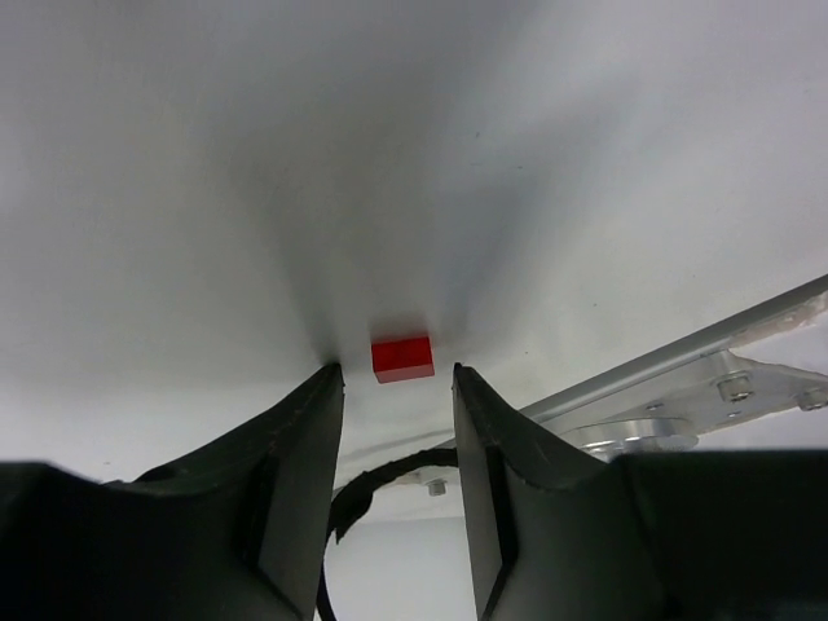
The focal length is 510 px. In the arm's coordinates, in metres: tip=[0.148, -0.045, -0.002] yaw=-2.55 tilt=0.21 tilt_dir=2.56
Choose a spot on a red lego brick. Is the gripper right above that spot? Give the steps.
Red lego brick: at (401, 361)
Going straight down, the gripper lands at: (395, 368)
Gap right in the picture ≈ 0.003 m
Gap up in the picture ≈ 0.016 m
Picture right, in the arm's axes = (cos(yaw), sin(yaw)) = (cos(-2.55), sin(-2.55)) = (-0.830, -0.558)
Picture up, in the arm's axes = (-sin(yaw), cos(yaw)) = (0.558, -0.830)
Move = gap right × picture right + gap up × picture up = 0.003 × (-0.830, -0.558) + 0.016 × (0.558, -0.830) = (0.006, -0.015) m
Goal = tip + move = (0.148, -0.045) + (0.006, -0.015) = (0.154, -0.060) m
Distance to move = √(0.006² + (-0.015)²) = 0.016 m
Lined up (within 0.02 m)? 0.016 < 0.02, so yes
